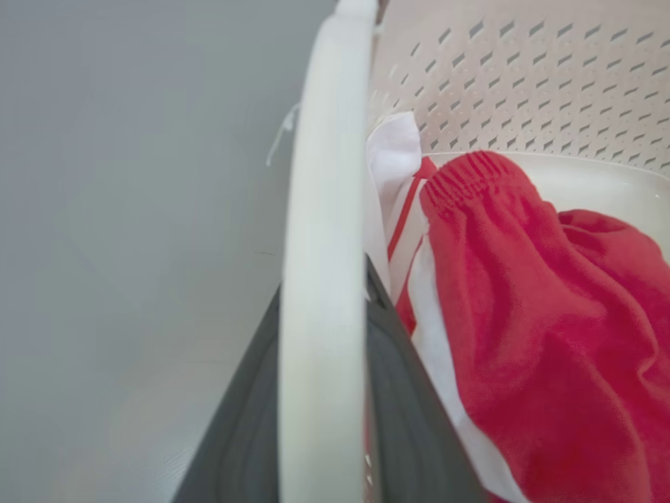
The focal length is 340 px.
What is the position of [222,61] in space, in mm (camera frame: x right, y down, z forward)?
(-105, -179, 309)

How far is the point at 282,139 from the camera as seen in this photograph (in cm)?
30.9

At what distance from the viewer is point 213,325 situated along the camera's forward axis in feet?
0.94

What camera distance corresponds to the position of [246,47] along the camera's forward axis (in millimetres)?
313

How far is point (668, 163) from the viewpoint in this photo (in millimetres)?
233

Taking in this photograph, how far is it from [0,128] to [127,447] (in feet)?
0.98

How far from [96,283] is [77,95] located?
0.17 meters

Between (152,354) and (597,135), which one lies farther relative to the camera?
(152,354)

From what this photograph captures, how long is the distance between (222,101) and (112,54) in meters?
0.11

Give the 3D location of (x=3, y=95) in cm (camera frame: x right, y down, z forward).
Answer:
(-29.9, -14.1, 27.9)

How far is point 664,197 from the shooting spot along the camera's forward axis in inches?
9.60

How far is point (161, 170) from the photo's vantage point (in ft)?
0.96

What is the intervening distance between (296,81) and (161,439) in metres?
0.34

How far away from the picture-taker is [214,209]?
0.29 m

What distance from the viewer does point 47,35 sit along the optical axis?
28.9cm

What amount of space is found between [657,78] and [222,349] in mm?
343

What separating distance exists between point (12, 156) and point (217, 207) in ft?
0.61

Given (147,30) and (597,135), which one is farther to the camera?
(147,30)

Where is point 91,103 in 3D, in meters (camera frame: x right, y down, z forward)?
(-0.219, -0.133, 0.289)

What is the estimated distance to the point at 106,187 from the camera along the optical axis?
0.28 m
